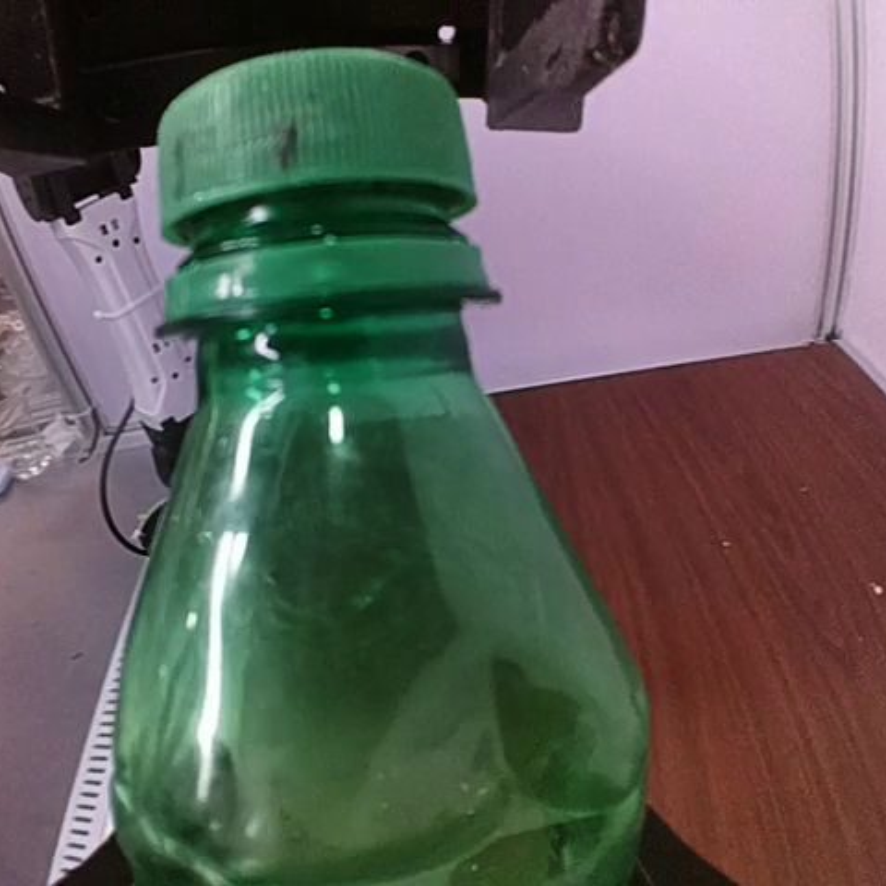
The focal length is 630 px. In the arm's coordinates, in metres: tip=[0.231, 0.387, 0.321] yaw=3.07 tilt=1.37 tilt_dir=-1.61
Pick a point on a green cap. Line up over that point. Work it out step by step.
Green cap: at (274, 124)
Spot straight below the gripper: (389, 774)
Error right in the image ≈ 0.008 m (as if seen from straight overhead; perspective puts the point's pixel left of the landing spot)
Error up in the image ≈ 0.011 m
Image right, in the arm's axes = (cos(yaw), sin(yaw)) = (cos(3.07), sin(3.07)) = (-0.997, 0.072)
Image up, in the arm's axes = (-sin(yaw), cos(yaw)) = (-0.072, -0.997)
Move = error right * image right + error up * image up = 0.008 * (-0.997, 0.072) + 0.011 * (-0.072, -0.997) = (-0.009, -0.010) m
Goal = tip + move = (0.231, 0.387) + (-0.009, -0.010) = (0.222, 0.377) m
Length of the move = sqrt((-0.009)^2 + (-0.010)^2) = 0.013 m
Lined up to begin with (within 0.02 m)? 0.013 < 0.02, so yes
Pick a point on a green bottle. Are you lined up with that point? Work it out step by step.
Green bottle: at (381, 691)
Spot straight below the gripper: (389, 774)
Error right in the image ≈ 0.009 m
Error up in the image ≈ -0.018 m (as if seen from straight overhead; perspective puts the point's pixel above the landing spot)
Image right, in the arm's axes = (cos(yaw), sin(yaw)) = (cos(3.07), sin(3.07)) = (-0.997, 0.072)
Image up, in the arm's axes = (-sin(yaw), cos(yaw)) = (-0.072, -0.997)
Move = error right * image right + error up * image up = 0.009 * (-0.997, 0.072) + (-0.018) * (-0.072, -0.997) = (-0.008, 0.019) m
Goal = tip + move = (0.231, 0.387) + (-0.008, 0.019) = (0.223, 0.406) m
Length of the move = sqrt((-0.008)^2 + 0.019^2) = 0.021 m
Lined up (within 0.02 m)? 0.021 >= 0.02, so no
